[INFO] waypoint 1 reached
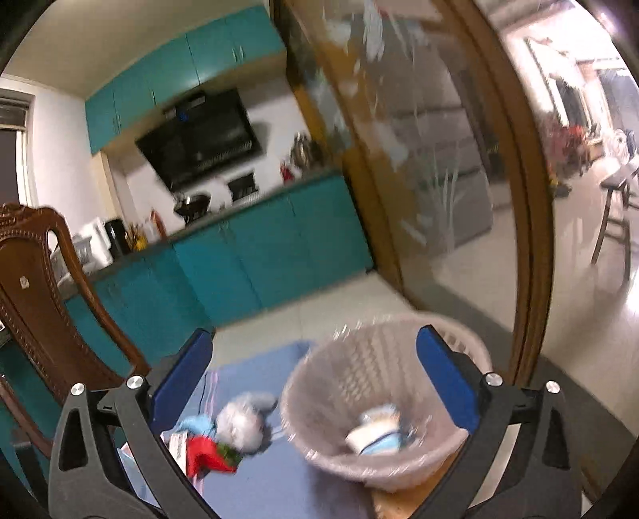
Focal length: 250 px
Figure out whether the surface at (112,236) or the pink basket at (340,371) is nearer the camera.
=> The pink basket at (340,371).
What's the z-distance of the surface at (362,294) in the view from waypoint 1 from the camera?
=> Roughly 151.1 centimetres.
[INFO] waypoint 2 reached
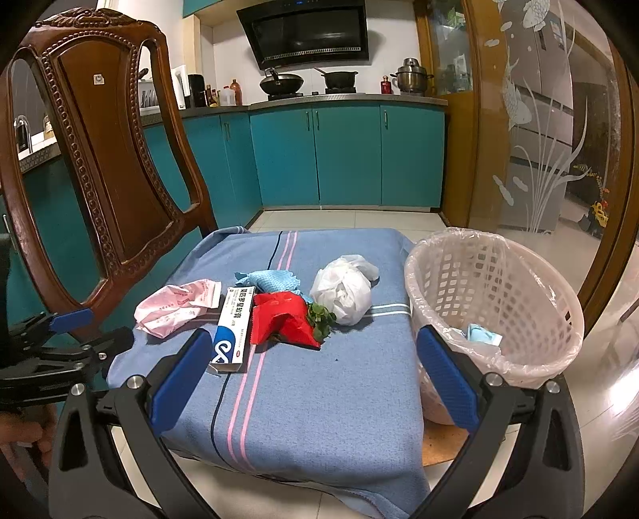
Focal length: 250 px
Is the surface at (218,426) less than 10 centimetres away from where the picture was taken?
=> No.
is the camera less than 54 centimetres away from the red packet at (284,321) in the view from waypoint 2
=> Yes.
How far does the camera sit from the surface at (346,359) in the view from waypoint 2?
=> Roughly 25.1 centimetres.
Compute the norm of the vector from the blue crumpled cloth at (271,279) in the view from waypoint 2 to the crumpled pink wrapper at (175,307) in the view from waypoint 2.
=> Roughly 15.0 centimetres.
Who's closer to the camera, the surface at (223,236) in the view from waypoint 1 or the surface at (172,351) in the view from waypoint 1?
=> The surface at (172,351) in the view from waypoint 1.
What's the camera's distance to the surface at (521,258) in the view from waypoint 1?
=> Roughly 36.6 centimetres.
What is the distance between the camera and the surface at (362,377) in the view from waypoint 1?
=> Roughly 42.3 centimetres.
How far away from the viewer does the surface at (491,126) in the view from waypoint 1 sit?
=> Roughly 32.6 centimetres.
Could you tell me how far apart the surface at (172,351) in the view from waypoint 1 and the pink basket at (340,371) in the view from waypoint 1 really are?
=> Roughly 112.0 centimetres.
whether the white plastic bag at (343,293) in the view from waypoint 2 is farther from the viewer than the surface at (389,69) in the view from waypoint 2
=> No.
